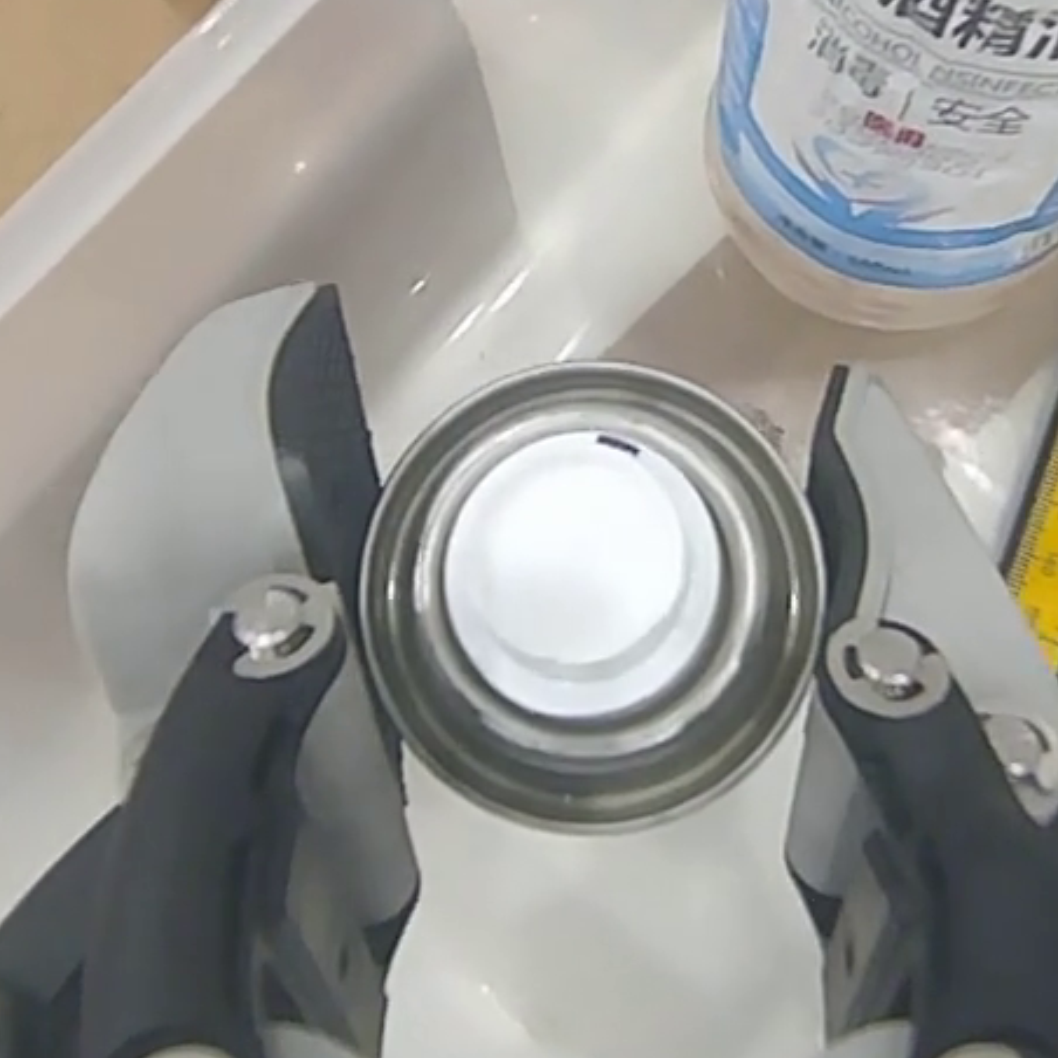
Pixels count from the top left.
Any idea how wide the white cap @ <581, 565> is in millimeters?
26 millimetres.

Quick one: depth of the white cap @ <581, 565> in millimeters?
101 millimetres.

